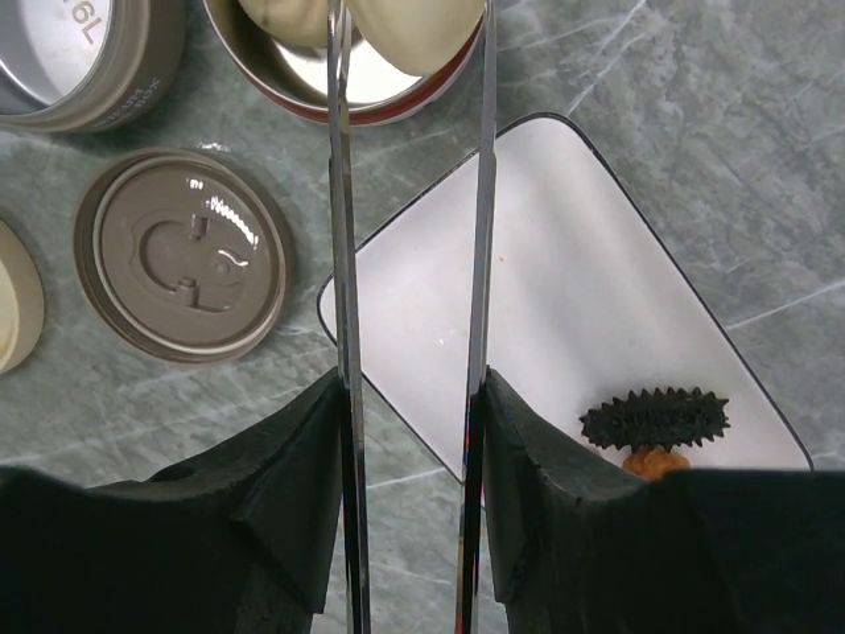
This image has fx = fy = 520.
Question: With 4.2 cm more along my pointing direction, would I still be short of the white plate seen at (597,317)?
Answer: Yes

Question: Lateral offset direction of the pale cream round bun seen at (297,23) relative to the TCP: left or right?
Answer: To bring the tool in line with the pale cream round bun seen at (297,23), nudge it left.

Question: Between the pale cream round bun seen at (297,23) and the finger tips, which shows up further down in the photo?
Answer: In the photo, the finger tips appear further down.

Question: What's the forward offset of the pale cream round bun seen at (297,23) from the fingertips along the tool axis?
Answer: Depth-wise, along the approach, the pale cream round bun seen at (297,23) lies in front of the fingers by 150 mm.

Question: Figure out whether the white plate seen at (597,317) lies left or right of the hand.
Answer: To reach the white plate seen at (597,317), the hand has to go right.

